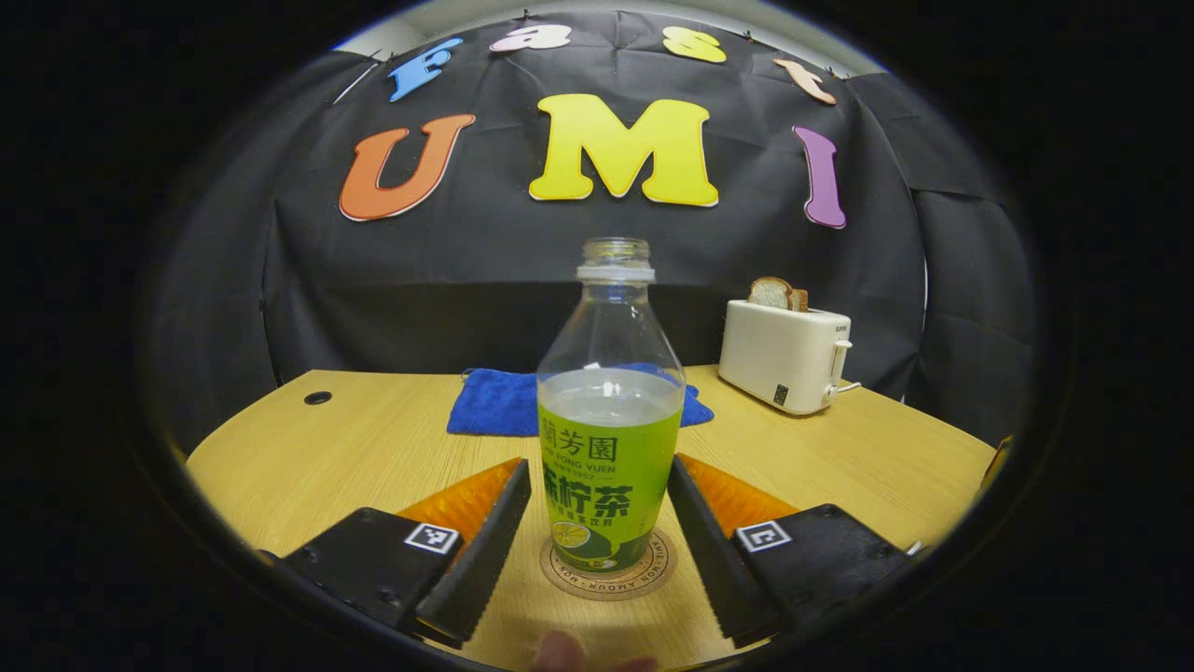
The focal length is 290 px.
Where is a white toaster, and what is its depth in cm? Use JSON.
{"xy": [785, 346], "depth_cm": 34.0}
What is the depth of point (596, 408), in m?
0.10
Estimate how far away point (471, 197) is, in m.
0.41
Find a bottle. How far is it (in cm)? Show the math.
Position in the image: (611, 371)
Endpoints: (538, 405), (682, 405)
Size in the image = 682 - 538 = 144 px
True size ≈ 5.5 cm
Depth = focal length × true size / size in the image = 290 × 5.5 / 144 = 11.1 cm
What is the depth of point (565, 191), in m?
0.42
